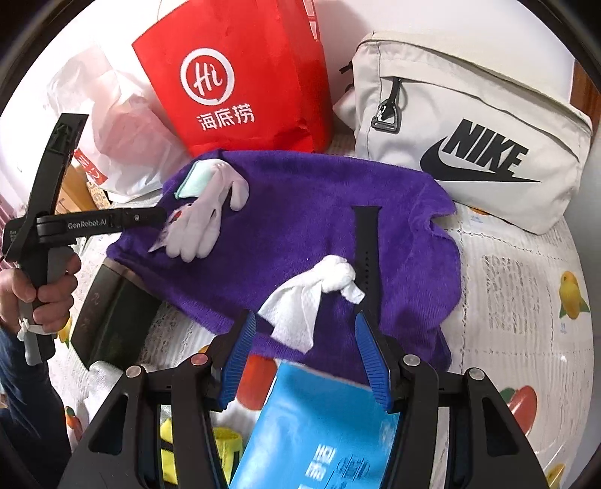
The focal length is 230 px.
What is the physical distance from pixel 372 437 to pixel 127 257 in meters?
0.298

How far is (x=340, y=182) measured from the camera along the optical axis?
0.255 m

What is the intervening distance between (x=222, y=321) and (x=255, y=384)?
0.198 feet

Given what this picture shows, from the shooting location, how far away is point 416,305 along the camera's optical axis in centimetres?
14.3

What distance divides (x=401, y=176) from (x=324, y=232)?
0.102m

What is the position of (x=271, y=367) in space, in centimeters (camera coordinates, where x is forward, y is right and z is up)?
(17.2, -2.8, -9.1)

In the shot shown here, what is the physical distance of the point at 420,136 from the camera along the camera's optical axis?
0.619 feet

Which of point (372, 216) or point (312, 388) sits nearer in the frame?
point (312, 388)

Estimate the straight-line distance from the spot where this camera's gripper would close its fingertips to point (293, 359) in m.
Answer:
0.032

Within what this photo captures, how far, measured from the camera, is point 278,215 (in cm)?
25.4

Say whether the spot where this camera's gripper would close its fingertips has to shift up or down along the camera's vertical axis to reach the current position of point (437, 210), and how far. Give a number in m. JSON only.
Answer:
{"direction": "up", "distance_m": 0.077}

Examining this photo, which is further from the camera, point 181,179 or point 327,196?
point 181,179

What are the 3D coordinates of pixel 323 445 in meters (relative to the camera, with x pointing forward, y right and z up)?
(0.088, 0.009, -0.096)

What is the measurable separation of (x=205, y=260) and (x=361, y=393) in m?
0.203

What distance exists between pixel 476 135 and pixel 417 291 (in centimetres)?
16.6

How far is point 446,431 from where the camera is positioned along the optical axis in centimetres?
11.3

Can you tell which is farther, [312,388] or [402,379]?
[312,388]

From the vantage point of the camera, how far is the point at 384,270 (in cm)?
19.5

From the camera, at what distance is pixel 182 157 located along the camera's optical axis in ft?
1.136

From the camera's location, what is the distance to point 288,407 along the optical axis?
105 mm

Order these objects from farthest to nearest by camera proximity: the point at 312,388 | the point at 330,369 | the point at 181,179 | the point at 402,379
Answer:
1. the point at 181,179
2. the point at 330,369
3. the point at 312,388
4. the point at 402,379

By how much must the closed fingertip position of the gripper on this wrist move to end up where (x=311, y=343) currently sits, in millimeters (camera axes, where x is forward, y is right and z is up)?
(18, 3, -22)

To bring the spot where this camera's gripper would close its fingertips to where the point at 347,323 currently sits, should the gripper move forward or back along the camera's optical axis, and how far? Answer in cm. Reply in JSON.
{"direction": "forward", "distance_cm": 4.3}

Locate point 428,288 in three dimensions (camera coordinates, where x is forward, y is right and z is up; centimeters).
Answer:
(14.7, 8.8, -2.3)

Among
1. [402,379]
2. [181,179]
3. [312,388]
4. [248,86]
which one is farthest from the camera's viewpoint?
[181,179]

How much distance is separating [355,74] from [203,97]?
0.193 m

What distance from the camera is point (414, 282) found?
158mm
